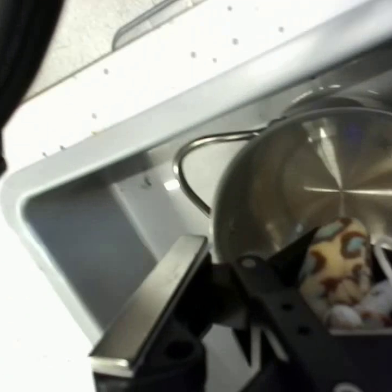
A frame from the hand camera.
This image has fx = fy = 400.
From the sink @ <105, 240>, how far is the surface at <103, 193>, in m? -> 0.034
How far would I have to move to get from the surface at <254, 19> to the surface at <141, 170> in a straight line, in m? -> 0.163
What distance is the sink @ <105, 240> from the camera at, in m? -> 0.297
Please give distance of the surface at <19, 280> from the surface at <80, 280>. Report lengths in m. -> 0.038
